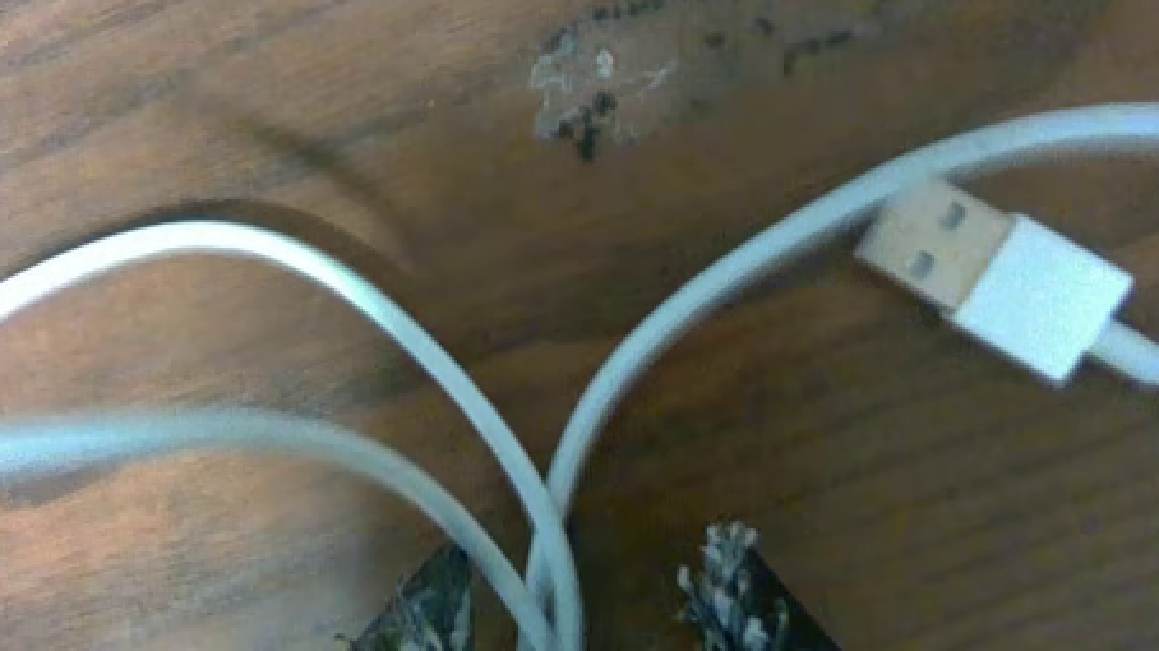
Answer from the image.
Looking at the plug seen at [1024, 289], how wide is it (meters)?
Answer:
about 0.014 m
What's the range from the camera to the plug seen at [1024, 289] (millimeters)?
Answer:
about 88 mm
